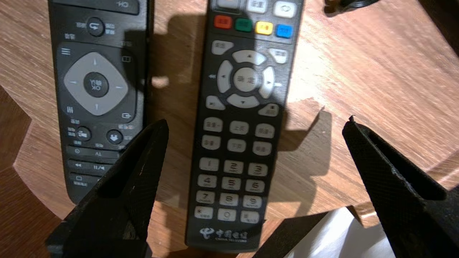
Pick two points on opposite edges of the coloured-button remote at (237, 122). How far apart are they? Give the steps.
True size ≈ 4.7 cm
Edges: (196, 118), (281, 128)
Size in the image = √((281 - 196)² + (128 - 118)²) = 86 px
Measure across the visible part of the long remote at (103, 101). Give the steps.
True size ≈ 4.5 cm
Edges: (57, 101), (143, 101)
Size in the image = 143 - 57 = 86 px
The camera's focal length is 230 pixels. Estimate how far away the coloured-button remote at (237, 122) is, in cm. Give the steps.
Depth = focal length · true size / size in the image = 230 · 4.7 / 86 = 12.6 cm
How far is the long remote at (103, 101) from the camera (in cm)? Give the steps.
Depth = focal length · true size / size in the image = 230 · 4.5 / 86 = 12.0 cm
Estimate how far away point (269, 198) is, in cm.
16.3
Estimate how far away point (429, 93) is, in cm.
14.0
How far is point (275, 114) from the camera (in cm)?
12.7
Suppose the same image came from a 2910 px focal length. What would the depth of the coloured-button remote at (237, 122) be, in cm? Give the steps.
Depth = focal length · true size / size in the image = 2910 · 4.7 / 86 = 159.0 cm
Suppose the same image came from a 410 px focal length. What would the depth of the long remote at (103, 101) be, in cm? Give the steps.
Depth = focal length · true size / size in the image = 410 · 4.5 / 86 = 21.5 cm
